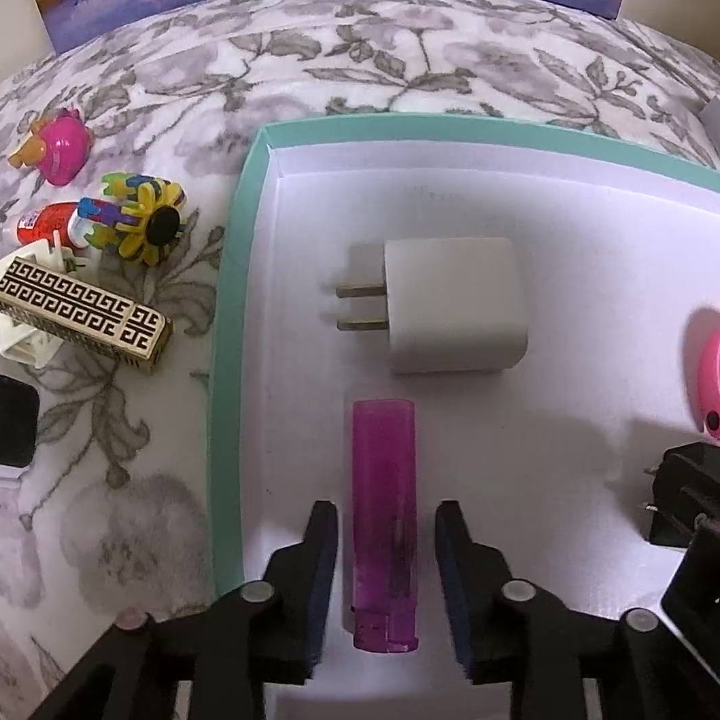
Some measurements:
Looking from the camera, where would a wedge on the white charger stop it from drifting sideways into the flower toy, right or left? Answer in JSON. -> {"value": "left"}
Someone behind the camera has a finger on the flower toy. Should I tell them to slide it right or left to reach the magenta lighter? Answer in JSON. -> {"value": "right"}
